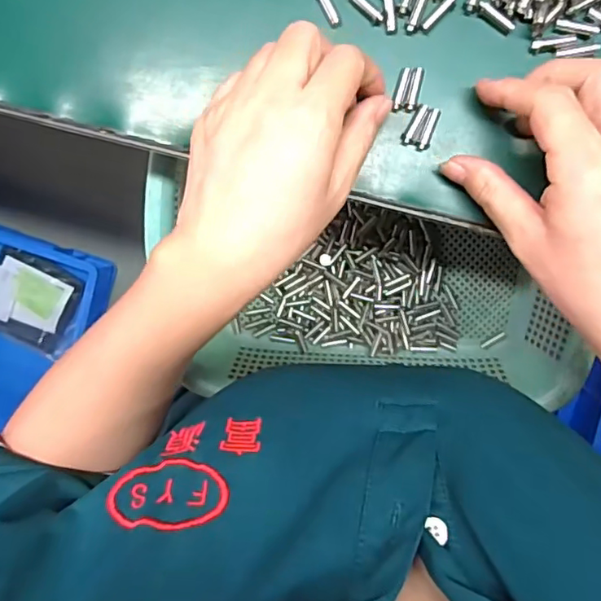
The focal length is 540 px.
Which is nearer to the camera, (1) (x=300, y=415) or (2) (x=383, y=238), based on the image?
(1) (x=300, y=415)

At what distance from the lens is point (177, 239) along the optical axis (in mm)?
245

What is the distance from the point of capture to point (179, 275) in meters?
0.244

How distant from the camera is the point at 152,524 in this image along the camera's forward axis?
206 mm

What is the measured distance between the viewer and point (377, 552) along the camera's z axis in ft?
0.649

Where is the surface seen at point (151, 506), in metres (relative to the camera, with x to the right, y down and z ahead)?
(-0.059, 0.081, 0.213)

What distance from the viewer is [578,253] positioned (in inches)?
9.10

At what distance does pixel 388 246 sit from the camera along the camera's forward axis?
1.391 ft

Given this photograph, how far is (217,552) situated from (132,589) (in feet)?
0.102

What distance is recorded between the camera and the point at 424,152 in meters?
0.286

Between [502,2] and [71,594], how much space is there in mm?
321

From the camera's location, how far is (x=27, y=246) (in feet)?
3.421

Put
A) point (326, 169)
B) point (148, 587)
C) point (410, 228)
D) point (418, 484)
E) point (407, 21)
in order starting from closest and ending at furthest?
point (148, 587) → point (418, 484) → point (326, 169) → point (407, 21) → point (410, 228)

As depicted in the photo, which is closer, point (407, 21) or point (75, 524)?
point (75, 524)

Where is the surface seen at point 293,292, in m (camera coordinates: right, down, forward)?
(-0.006, -0.006, 0.440)

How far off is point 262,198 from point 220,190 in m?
0.020

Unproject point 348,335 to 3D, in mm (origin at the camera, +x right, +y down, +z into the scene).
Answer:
(39, 28, 436)

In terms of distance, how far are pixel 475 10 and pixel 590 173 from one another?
0.113 meters

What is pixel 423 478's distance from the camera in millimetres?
213

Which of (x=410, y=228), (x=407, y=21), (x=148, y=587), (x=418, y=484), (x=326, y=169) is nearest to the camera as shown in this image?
(x=148, y=587)

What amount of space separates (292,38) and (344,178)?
65 millimetres

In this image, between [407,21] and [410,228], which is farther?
[410,228]

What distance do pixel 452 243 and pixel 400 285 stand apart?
0.051 meters
